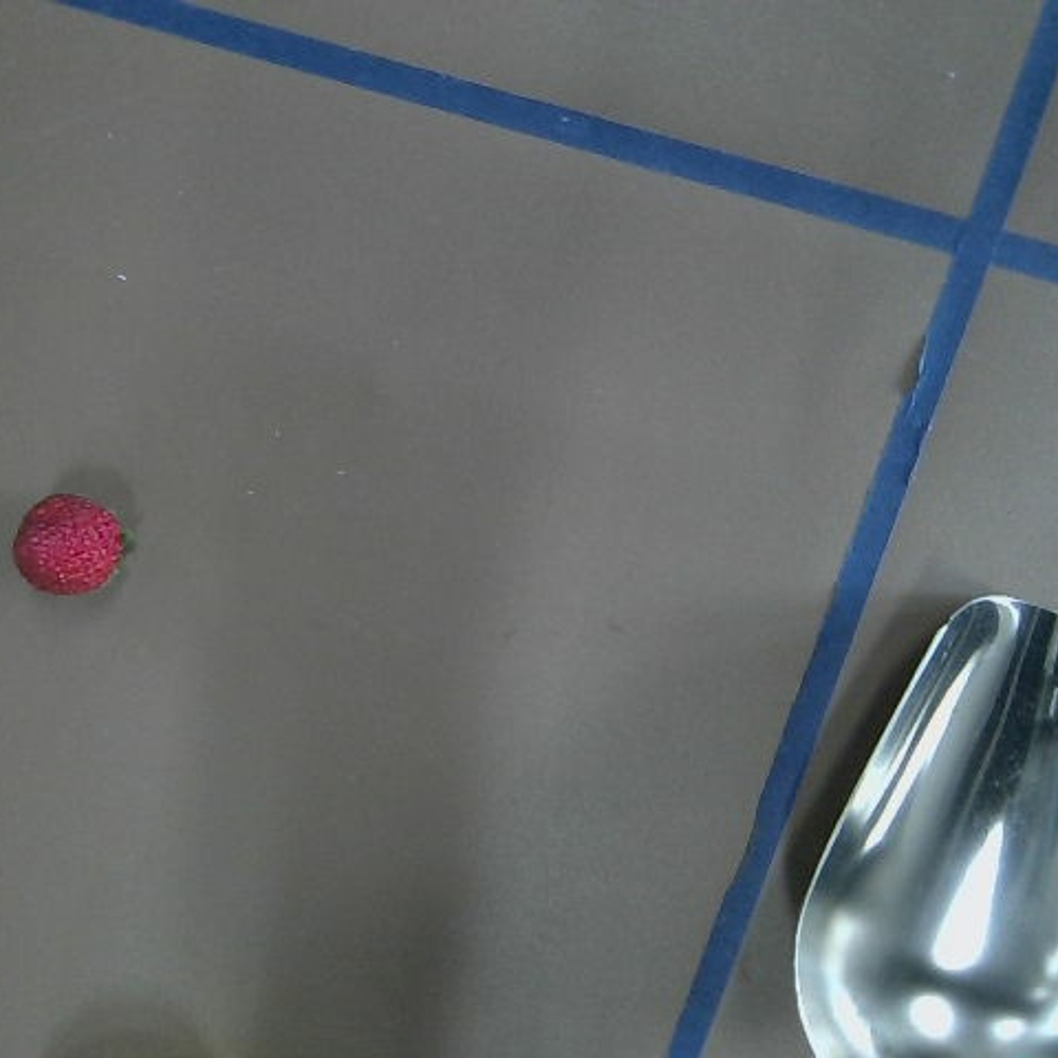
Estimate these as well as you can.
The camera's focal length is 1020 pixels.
the small red strawberry aperture needed: 31 millimetres
